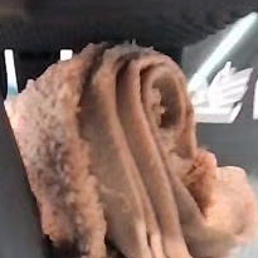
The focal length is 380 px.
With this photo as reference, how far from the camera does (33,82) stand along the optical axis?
79 millimetres

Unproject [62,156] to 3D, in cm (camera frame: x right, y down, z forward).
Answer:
(-1.3, 0.5, 7.5)

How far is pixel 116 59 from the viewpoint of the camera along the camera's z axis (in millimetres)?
77

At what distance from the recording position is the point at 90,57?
7.6 cm

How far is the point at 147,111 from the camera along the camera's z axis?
80 mm

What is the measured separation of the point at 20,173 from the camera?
71 millimetres

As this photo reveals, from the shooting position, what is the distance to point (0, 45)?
0.251ft

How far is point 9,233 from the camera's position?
67mm

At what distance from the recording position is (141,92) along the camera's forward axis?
80 mm

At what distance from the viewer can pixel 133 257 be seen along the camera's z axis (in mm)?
79
